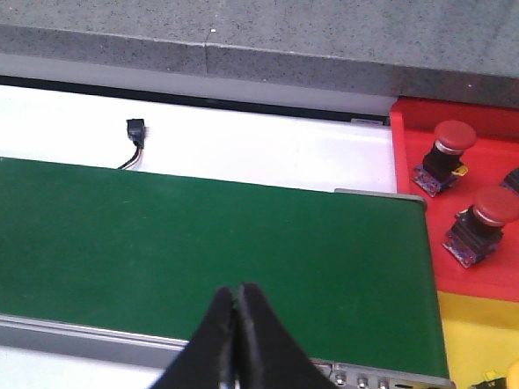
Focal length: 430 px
If this photo were mirrored side-to-side, on which side of centre would the red button at (457, 135) be: left or right?
left
If the camera may only move in a straight line, which of the yellow button at (512, 380) or the red button at (457, 135) is the shorter trip to bump?
the yellow button
Which side should I shove the yellow button at (512, 380) from, right or left, so it slides out of the frame across the more distant side edge?
right
Would the red button at (457, 135) have a smaller row number than the yellow button at (512, 380) in an image array where row 0 is the top?
yes
Would it be wrong to say the gripper is to the left of the red button at (457, 135) in the wrist camera image?
no
To centre the yellow button at (512, 380), which direction would be counterproductive to pan, left or right?
left
